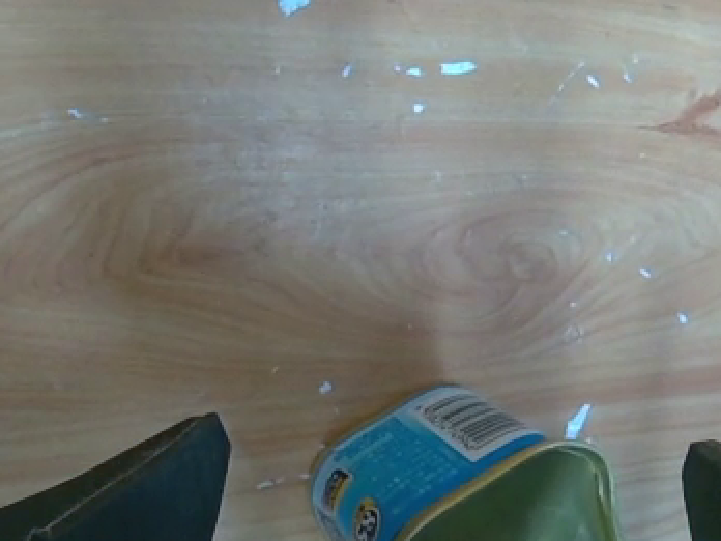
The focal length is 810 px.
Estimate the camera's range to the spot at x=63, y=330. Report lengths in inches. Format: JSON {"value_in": 6.5}
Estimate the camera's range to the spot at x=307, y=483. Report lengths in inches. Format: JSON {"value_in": 7.5}
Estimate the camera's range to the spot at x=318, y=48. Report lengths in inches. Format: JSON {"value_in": 6.9}
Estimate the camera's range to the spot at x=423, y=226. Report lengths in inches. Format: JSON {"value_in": 7.5}
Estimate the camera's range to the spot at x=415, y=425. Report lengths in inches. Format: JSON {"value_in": 7.0}
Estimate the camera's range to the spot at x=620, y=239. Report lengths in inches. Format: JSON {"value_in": 8.4}
